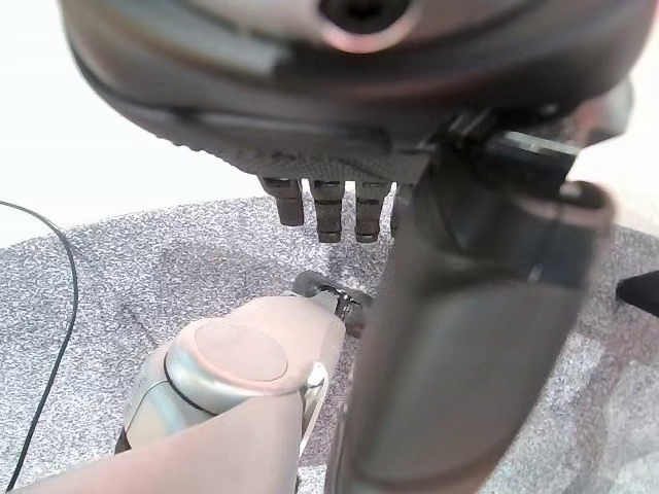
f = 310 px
measured depth of point (119, 398)	482 mm
point (612, 330) camera distance	562 mm
point (242, 244) distance from lens	498 mm
foreground pick, point (317, 404) vs point (543, 471)	point (317, 404)
distance point (119, 398) to point (387, 86)	609 mm
point (300, 288) camera distance	498 mm
